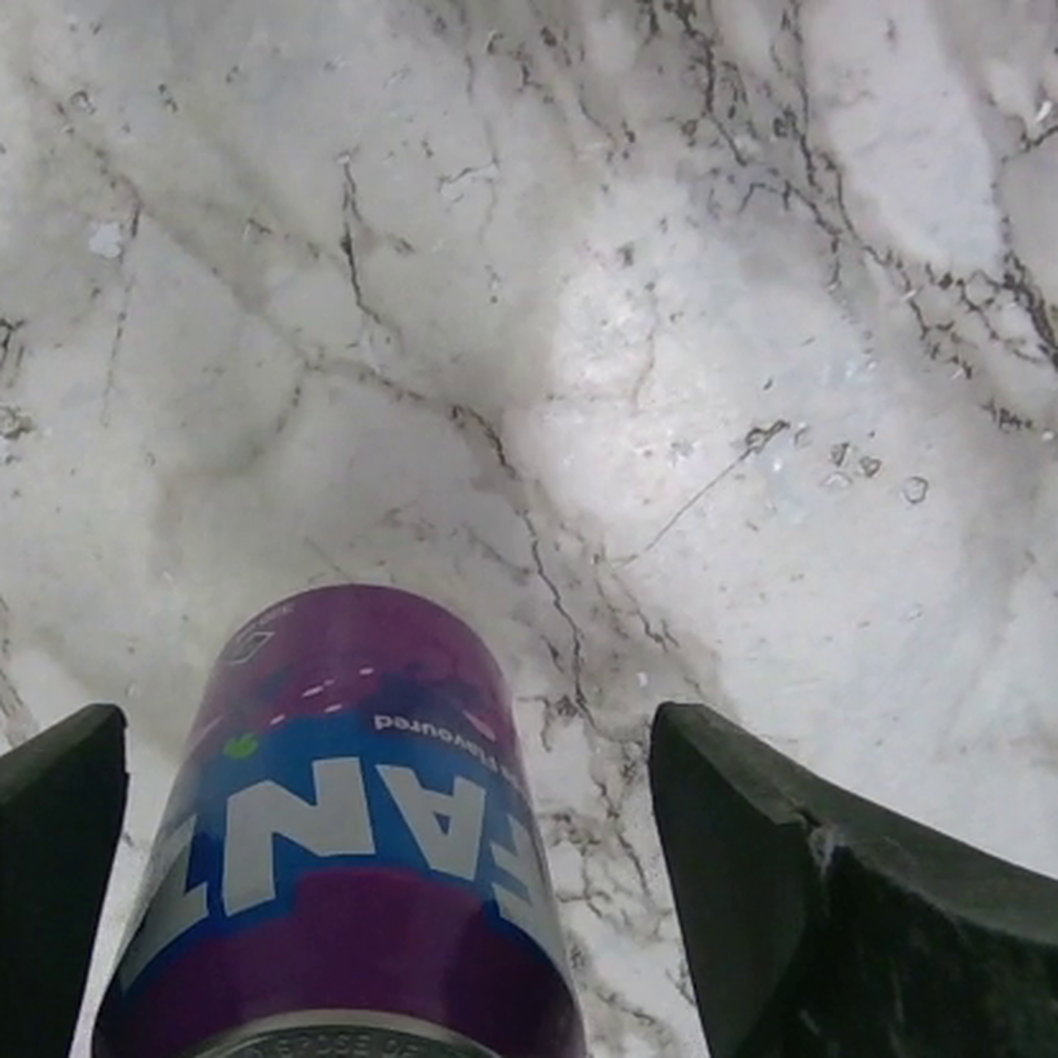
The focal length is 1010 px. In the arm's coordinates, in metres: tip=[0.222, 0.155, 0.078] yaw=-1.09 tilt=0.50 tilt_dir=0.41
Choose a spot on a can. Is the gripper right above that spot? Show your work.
Can: at (337, 1018)
Spot straight below the gripper: (389, 696)
Gap right in the image: about -0.006 m
Gap up in the image: about -0.012 m
Image right, in the arm's axes = (cos(yaw), sin(yaw)) = (cos(-1.09), sin(-1.09)) = (0.462, -0.887)
Image up, in the arm's axes = (-sin(yaw), cos(yaw)) = (0.887, 0.462)
Move = gap right * image right + gap up * image up = -0.006 * (0.462, -0.887) + (-0.012) * (0.887, 0.462) = (-0.013, 0.000) m
Target = tip + move = (0.222, 0.155) + (-0.013, 0.000) = (0.209, 0.155) m
Distance to move = sqrt((-0.013)^2 + 0.000^2) = 0.013 m
Lined up (within 0.02 m)? 0.013 < 0.02, so yes
